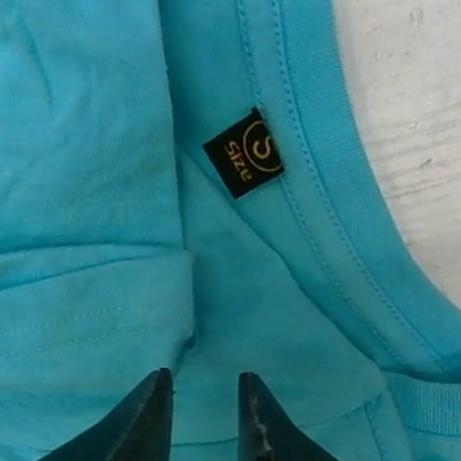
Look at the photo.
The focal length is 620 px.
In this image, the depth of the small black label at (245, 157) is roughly 16 cm.
